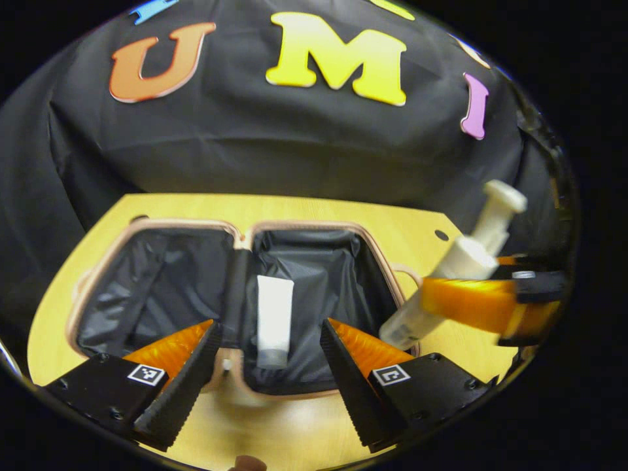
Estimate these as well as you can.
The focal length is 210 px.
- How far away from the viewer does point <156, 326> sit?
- ~17.9 centimetres.
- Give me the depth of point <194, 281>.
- ~24.5 centimetres.
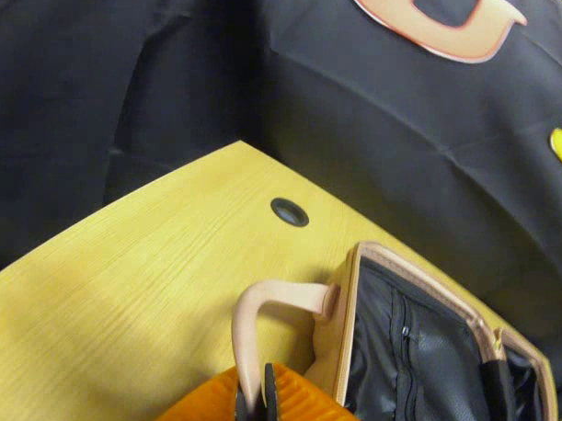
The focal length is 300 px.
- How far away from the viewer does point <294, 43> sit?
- ~37.3 centimetres.
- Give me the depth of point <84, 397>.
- ~9.4 centimetres.
